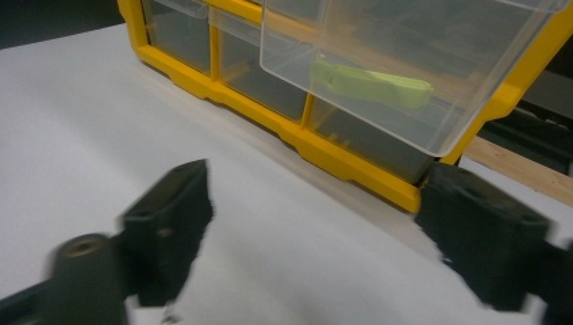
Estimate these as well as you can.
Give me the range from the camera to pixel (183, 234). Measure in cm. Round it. About 7 centimeters from the camera.
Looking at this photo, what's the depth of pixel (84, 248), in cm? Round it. Estimated at 6 centimeters.
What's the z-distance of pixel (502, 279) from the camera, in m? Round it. Approximately 0.07 meters.
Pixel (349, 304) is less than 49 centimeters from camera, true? yes
